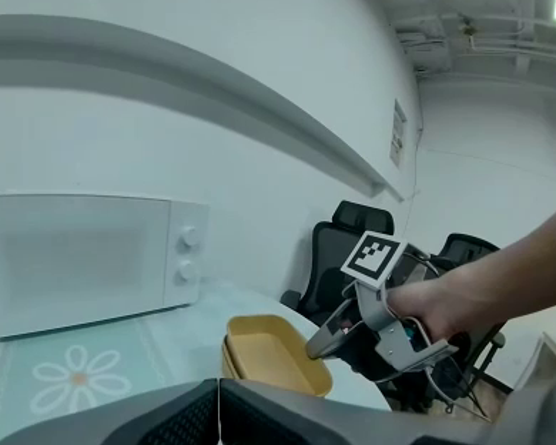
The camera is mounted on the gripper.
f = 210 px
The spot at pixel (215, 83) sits 79.0cm from the camera.
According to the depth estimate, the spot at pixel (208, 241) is 88.0cm from the camera.
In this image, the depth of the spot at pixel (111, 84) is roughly 53.3cm.
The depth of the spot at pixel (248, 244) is 105.6cm.
